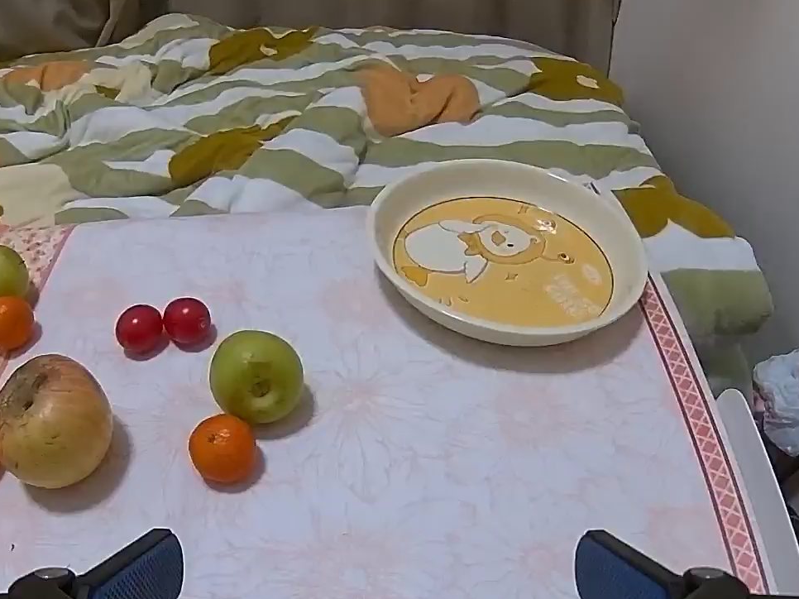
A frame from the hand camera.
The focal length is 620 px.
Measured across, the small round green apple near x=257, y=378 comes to 2 in.
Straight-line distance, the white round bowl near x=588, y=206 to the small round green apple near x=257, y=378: 12 in.
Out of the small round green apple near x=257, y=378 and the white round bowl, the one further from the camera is the white round bowl.
